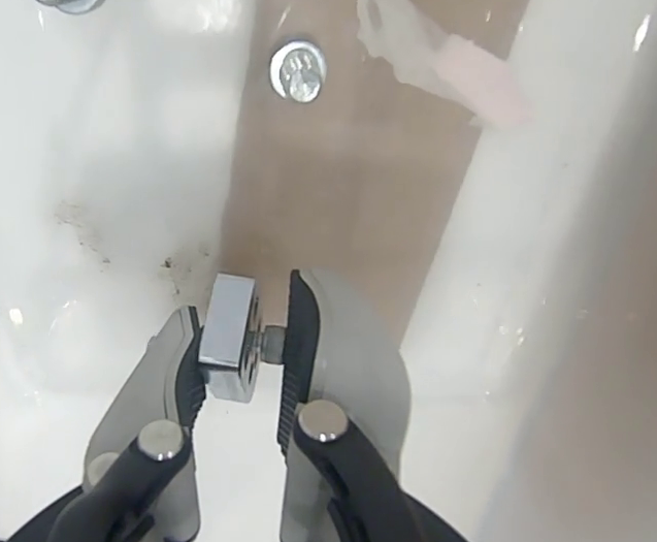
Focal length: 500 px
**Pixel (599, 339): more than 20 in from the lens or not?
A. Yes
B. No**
B. No

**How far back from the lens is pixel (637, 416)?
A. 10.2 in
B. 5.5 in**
B. 5.5 in

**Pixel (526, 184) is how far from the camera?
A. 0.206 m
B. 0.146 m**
B. 0.146 m

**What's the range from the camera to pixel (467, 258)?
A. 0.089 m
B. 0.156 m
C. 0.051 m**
B. 0.156 m

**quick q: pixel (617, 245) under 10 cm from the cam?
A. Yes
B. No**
B. No

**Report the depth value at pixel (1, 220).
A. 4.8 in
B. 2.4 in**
A. 4.8 in

